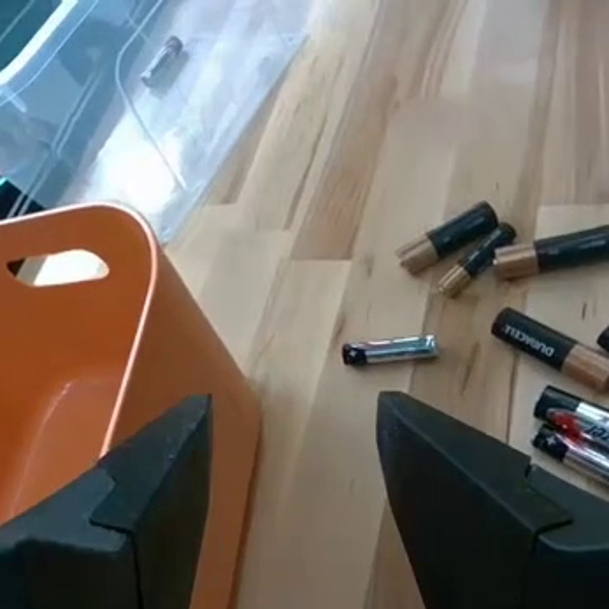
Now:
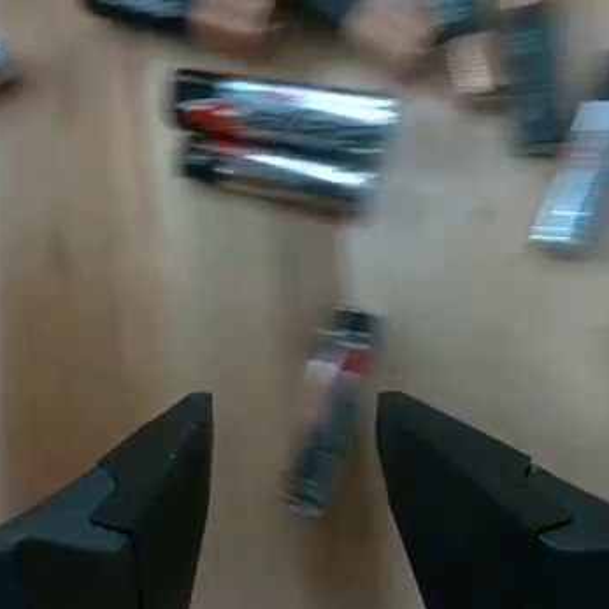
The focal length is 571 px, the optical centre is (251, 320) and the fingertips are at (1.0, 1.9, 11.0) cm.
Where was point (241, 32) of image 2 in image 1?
[598, 378]
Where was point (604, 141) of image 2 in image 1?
out of view
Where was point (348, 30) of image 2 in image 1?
out of view
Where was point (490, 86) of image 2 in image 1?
out of view
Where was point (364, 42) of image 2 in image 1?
out of view
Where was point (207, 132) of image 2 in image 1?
[557, 426]
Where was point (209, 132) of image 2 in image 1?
[559, 427]
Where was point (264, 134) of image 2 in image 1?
[597, 440]
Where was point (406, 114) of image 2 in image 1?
out of view
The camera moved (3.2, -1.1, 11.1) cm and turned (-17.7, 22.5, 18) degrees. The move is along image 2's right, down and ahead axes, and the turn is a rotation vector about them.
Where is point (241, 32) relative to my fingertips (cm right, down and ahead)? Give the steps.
Match in image 1: (598, 378)
Lens distortion: small
Without the rotation = (598, 378) rotated by (17.7, -22.5, -18) degrees = (323, 137)
Shift in y = 137 − 32 = 105 px
Pixels from centre = 137 − 320 = -183 px
Depth = (focal length × move down − pixels from centre × move ahead) ÷ shift = (571 × (-1.1) − (-183) × 11.1) ÷ 105 = (-628.1 − (-2031.3)) ÷ 105 = 1403.2 ÷ 105 = 13.4 cm
Right of the camera = (x − centre x) × depth ÷ focal length = (241 − 251) × 13.4 ÷ 571 = -0.2 cm
Down from the camera = (y − centre y) × depth ÷ focal length = (32 − 320) × 13.4 ÷ 571 = -6.8 cm
From the fingertips = (right, down, depth) − fingertips = (-0.2, -6.8, 13.4) − (1.0, 1.9, 11.0) = (-1.2, -8.7, 2.4) cm
Between the fingers? no
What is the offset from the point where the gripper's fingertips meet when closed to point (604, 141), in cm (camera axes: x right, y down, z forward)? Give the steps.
Match in image 1: out of view, so can't triangulate
Depth ≈ 12.3 cm
Right of the camera = (x − centre x) × depth ÷ focal length = (604 − 251) × 12.3 ÷ 571 = 7.6 cm
Down from the camera = (y − centre y) × depth ÷ focal length = (141 − 320) × 12.3 ÷ 571 = -3.9 cm
From the fingertips = (right, down, depth) − fingertips = (7.6, -3.9, 12.3) − (1.0, 1.9, 11.0) = (6.6, -5.8, 1.3) cm
Between the fingers? no
